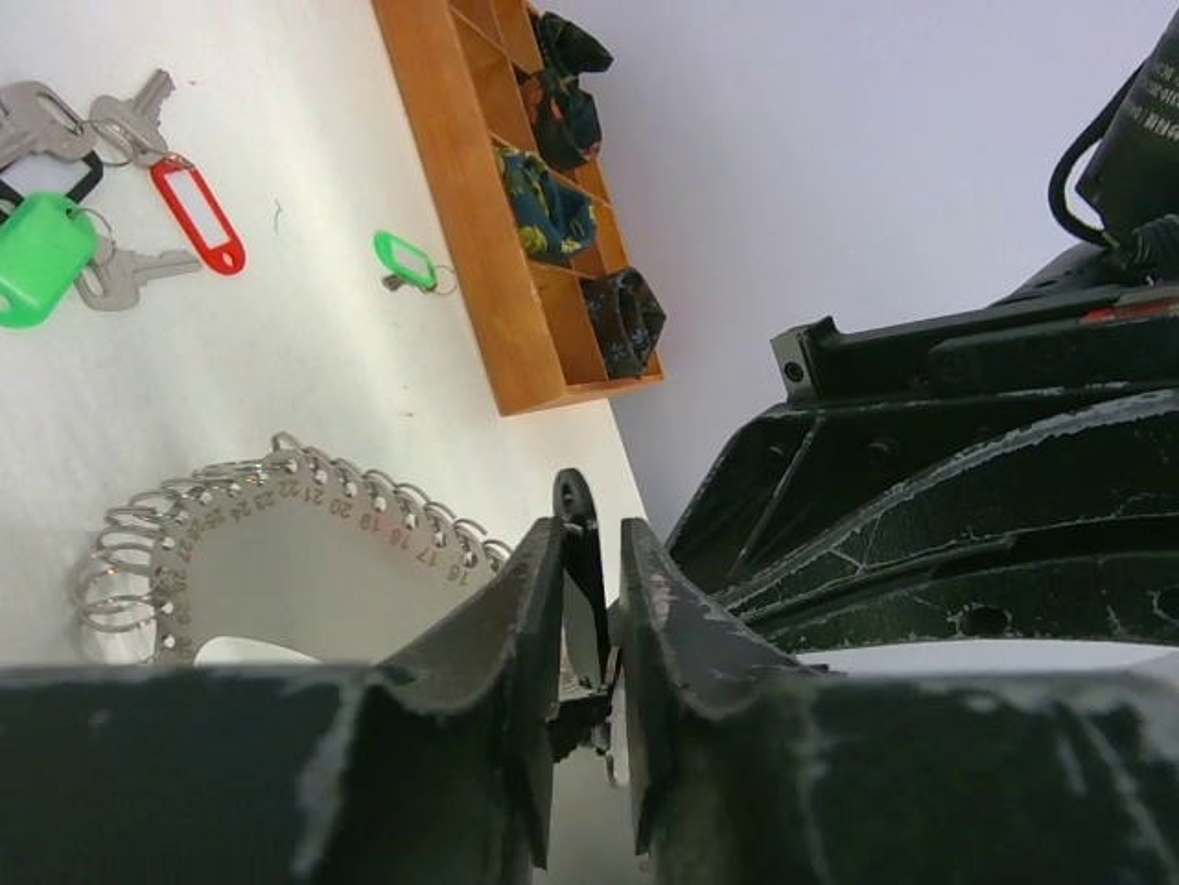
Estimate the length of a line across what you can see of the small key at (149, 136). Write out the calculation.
Real span ≈ 2.4 cm
Edges: (131, 98), (160, 158)
Span in the image = √((160 - 131)² + (158 - 98)²) = 67 px
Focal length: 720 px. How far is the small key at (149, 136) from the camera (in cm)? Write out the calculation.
Distance = focal length · real span / span in the image = 720 · 2.4 / 67 = 25.8 cm
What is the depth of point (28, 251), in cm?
20.8
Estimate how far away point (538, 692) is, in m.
0.087
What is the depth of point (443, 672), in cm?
7.6
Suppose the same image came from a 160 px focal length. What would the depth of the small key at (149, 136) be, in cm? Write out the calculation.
Distance = focal length · real span / span in the image = 160 · 2.4 / 67 = 5.7 cm
